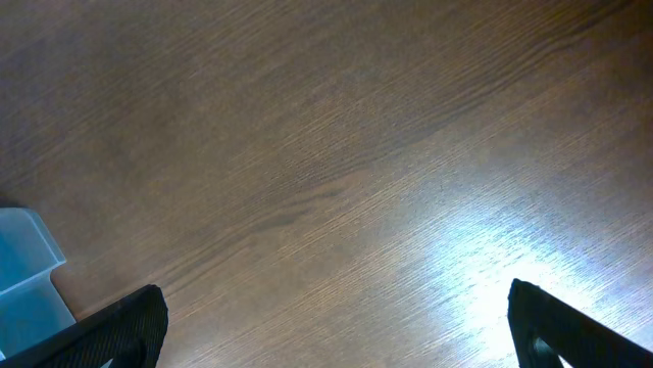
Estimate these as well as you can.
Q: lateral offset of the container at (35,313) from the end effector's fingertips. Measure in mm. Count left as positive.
+265
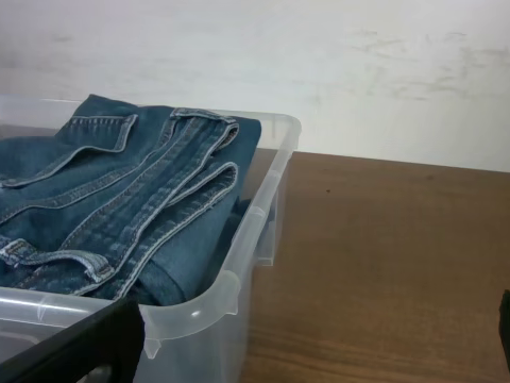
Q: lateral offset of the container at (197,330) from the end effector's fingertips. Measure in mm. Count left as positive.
+44
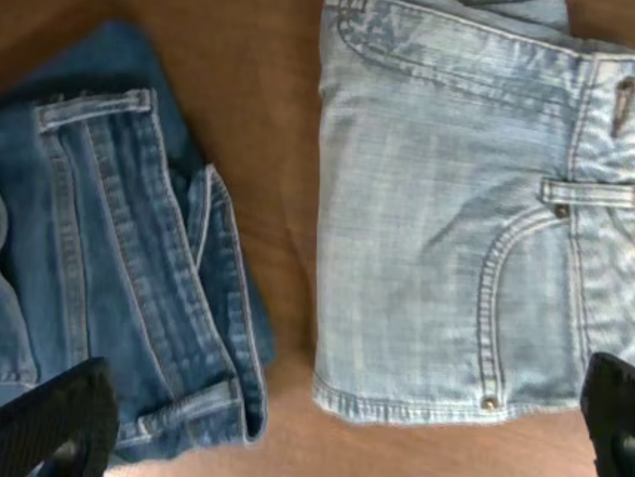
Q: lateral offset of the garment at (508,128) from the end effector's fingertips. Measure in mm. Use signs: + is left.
-84
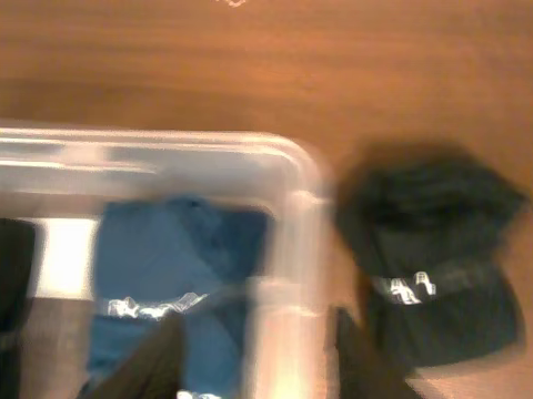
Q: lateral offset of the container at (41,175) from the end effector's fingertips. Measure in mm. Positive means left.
+188
